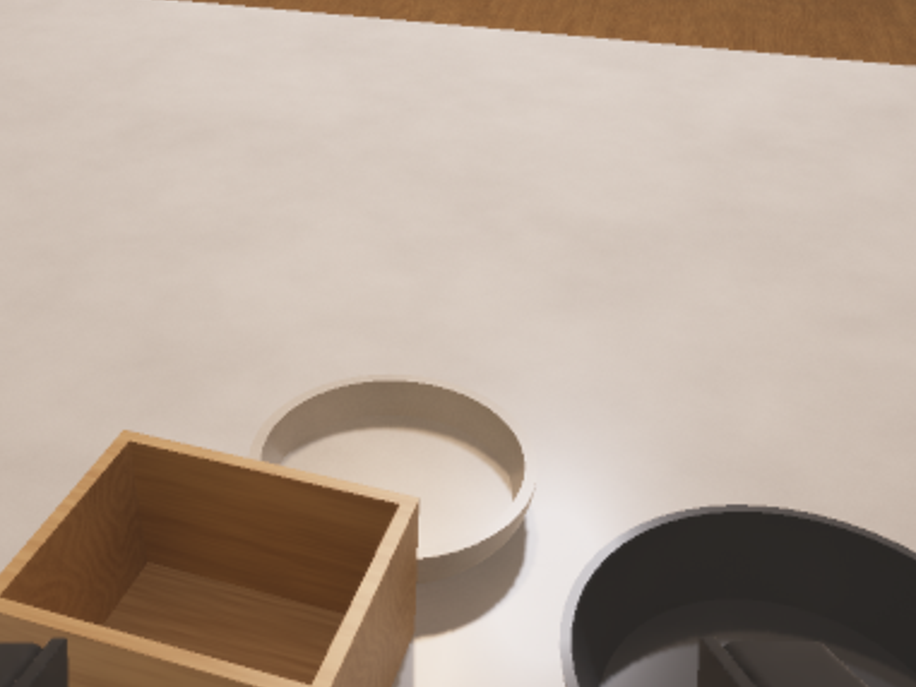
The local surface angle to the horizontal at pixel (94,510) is 90°.
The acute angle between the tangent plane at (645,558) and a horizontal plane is 71°.
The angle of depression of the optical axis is 34°.
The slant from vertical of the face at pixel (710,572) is 24°.
